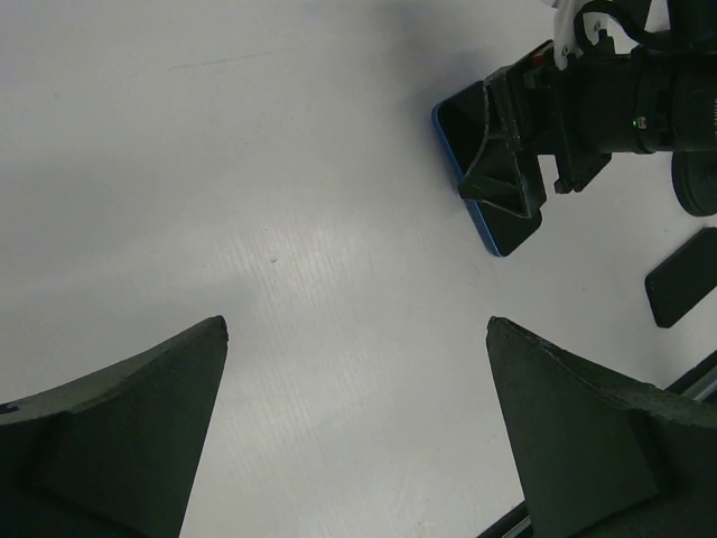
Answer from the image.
Compute the distance between the fingertips and the phone at 459,117.
27.8 centimeters

